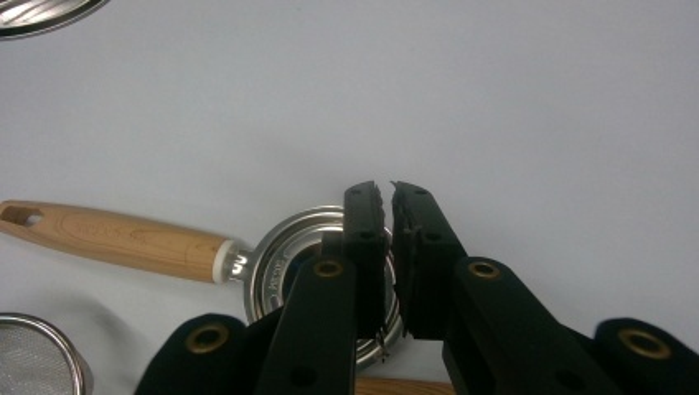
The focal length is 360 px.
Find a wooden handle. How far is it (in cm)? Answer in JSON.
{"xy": [132, 242], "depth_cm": 16.0}
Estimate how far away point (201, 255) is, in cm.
15.6
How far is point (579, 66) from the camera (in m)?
0.234
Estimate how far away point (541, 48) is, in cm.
24.1
